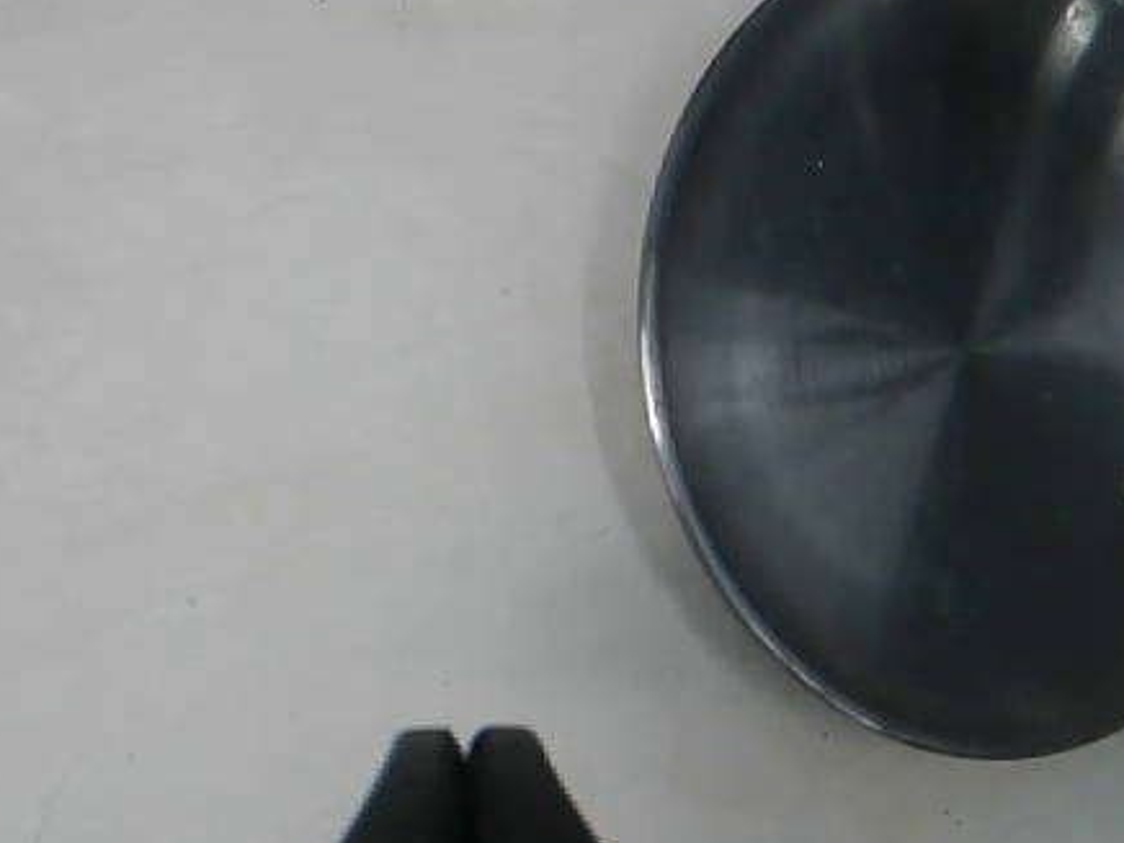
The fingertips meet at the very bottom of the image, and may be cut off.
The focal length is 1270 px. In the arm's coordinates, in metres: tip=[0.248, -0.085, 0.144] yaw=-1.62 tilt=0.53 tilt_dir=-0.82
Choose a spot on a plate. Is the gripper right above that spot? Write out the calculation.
Plate: at (962, 339)
Spot straight below the gripper: (183, 658)
Offset right in the image ≈ 0.196 m
Offset up in the image ≈ 0.074 m
Image right, in the arm's axes = (cos(yaw), sin(yaw)) = (cos(-1.62), sin(-1.62)) = (-0.049, -0.999)
Image up, in the arm's axes = (-sin(yaw), cos(yaw)) = (0.999, -0.049)
Move = offset right · image right + offset up · image up = 0.196 · (-0.049, -0.999) + 0.074 · (0.999, -0.049) = (0.064, -0.199) m
Target = tip + move = (0.248, -0.085) + (0.064, -0.199) = (0.312, -0.284) m
Length of the move = √(0.064² + (-0.199)²) = 0.209 m
Lined up (within 0.02 m)? 0.209 ≥ 0.02, so no
